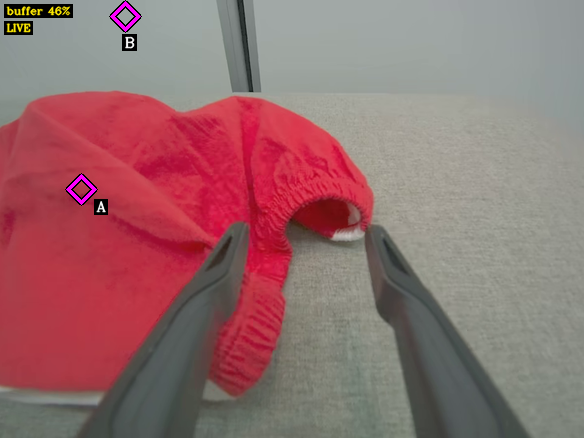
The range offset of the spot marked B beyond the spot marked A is 42.1 centimetres.
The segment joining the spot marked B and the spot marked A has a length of 59.9 centimetres.
